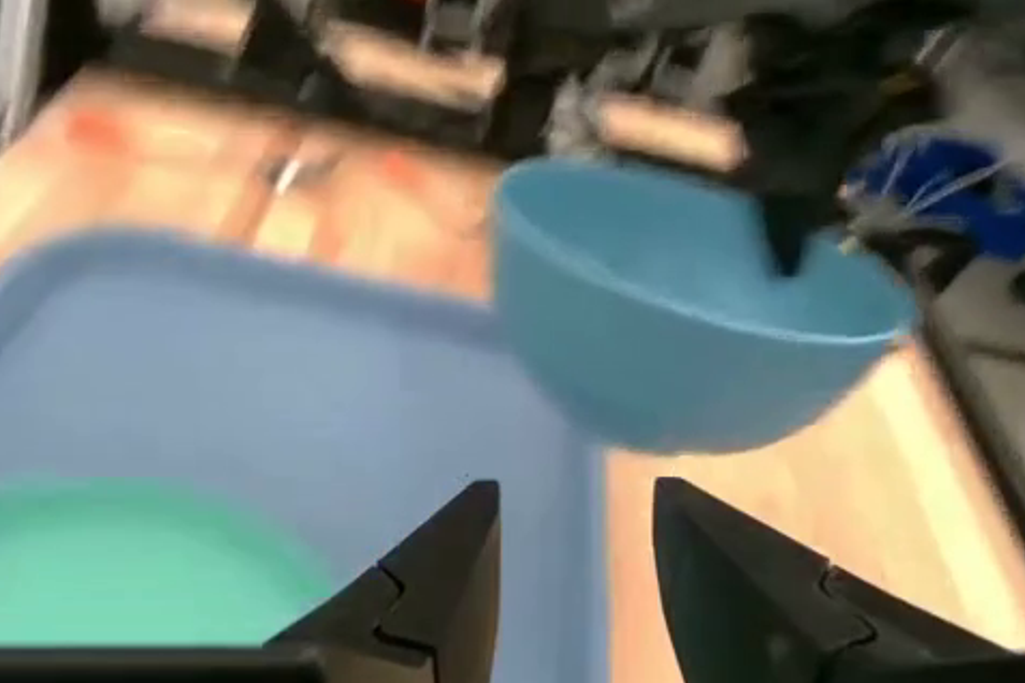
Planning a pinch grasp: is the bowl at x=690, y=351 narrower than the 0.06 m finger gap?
no
